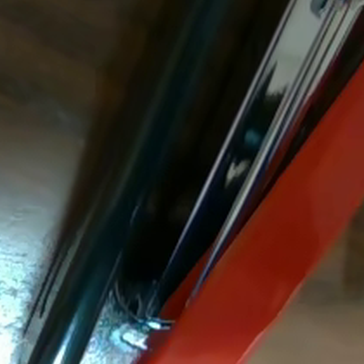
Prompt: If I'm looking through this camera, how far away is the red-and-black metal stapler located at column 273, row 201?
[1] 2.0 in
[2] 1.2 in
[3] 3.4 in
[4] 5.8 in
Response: 3

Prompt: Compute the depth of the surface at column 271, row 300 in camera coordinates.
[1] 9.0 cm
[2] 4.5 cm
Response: 1

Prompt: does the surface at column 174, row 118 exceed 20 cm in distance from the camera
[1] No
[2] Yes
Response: 1

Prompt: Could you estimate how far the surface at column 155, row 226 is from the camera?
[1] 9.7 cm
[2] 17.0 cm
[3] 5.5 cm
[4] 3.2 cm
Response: 1

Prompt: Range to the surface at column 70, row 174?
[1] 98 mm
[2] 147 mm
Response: 1

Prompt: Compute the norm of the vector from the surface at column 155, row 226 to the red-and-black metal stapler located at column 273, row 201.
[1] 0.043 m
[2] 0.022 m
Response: 2

